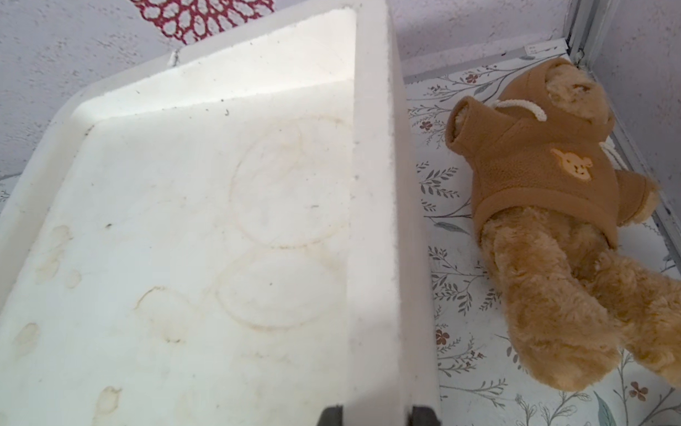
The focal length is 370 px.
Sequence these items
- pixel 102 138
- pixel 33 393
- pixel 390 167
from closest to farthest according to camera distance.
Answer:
pixel 390 167
pixel 33 393
pixel 102 138

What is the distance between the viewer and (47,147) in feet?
0.703

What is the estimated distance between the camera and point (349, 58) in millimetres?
167

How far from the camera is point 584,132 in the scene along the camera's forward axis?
314 millimetres

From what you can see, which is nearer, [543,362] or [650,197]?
[543,362]

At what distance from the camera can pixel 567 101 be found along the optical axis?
0.311 meters

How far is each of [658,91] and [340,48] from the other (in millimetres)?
410

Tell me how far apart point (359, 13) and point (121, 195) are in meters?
0.138

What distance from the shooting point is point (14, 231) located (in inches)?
7.62

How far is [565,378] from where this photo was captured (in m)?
0.216

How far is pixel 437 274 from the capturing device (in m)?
0.378

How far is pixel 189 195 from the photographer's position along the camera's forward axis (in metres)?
0.177

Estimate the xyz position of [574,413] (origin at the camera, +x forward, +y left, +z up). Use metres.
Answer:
(0.290, -0.198, -0.157)

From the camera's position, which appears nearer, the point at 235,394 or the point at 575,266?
the point at 235,394

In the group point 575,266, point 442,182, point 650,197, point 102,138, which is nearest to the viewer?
point 102,138

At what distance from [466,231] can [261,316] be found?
303mm

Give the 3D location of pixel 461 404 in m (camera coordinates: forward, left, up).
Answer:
(0.318, -0.109, -0.159)

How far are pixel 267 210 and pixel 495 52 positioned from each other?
48.2 centimetres

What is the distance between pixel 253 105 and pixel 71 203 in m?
0.104

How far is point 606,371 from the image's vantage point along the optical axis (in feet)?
0.663

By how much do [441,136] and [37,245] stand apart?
0.389m

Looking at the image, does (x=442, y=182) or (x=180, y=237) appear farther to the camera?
(x=442, y=182)

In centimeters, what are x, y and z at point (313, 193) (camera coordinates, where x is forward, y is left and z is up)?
(15.3, 1.0, 0.7)
